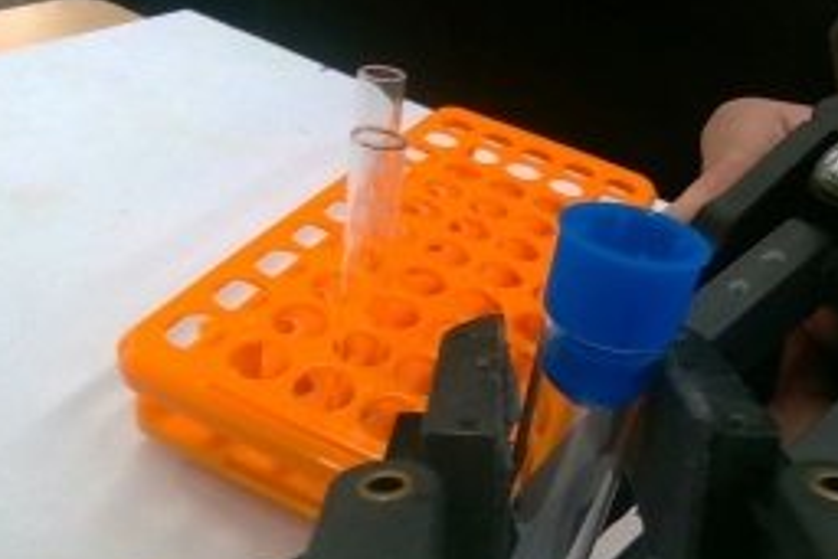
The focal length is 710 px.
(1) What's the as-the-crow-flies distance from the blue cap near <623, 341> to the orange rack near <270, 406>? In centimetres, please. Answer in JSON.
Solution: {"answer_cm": 14.2}
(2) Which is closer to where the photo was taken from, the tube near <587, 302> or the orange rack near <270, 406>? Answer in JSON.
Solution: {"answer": "tube"}
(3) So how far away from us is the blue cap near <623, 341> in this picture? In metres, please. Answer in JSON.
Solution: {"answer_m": 0.083}
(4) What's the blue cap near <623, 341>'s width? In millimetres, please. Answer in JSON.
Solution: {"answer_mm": 16}
